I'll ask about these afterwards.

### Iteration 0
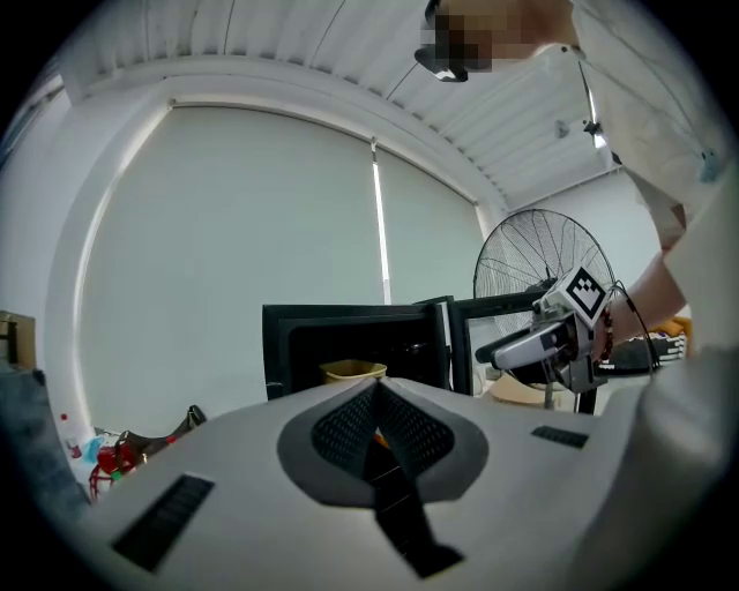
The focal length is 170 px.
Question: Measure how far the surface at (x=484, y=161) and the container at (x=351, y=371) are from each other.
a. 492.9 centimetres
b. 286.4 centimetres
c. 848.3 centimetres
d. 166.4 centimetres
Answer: b

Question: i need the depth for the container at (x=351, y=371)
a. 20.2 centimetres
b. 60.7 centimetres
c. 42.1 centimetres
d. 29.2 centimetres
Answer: c

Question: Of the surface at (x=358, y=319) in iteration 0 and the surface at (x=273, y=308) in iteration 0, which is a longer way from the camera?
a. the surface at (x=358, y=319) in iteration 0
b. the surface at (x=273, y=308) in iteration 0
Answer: a


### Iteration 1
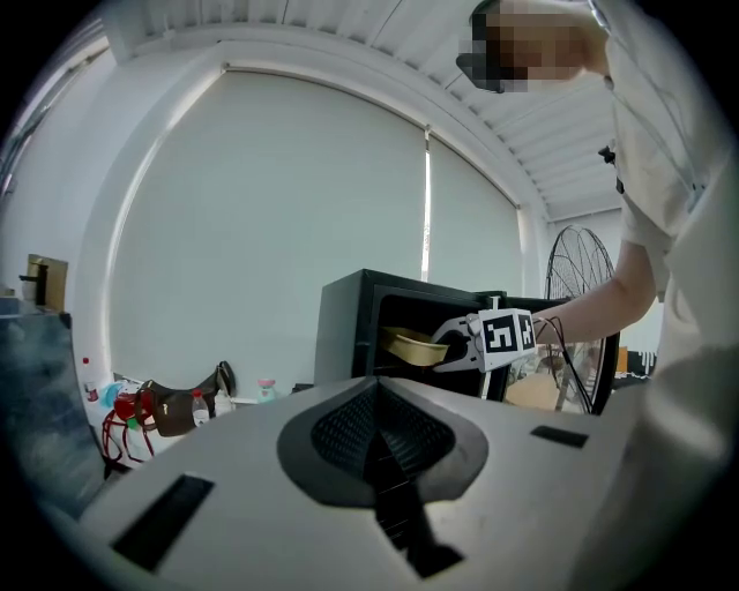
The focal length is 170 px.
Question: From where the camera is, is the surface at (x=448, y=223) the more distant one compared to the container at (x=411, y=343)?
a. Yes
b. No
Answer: a

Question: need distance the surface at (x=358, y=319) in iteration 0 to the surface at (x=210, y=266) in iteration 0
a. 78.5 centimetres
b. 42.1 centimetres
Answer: a

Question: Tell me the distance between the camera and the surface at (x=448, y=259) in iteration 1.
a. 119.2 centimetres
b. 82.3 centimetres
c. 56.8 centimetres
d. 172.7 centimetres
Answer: a

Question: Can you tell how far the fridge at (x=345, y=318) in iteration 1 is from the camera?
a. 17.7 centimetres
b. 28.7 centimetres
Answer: b

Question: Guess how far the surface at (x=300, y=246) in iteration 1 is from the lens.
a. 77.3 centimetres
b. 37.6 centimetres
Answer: a

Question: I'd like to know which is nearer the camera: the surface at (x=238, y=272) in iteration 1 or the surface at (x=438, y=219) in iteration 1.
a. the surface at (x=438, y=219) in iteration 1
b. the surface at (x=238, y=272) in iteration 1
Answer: b

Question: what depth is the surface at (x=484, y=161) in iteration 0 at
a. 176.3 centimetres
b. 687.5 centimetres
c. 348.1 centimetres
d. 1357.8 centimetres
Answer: a

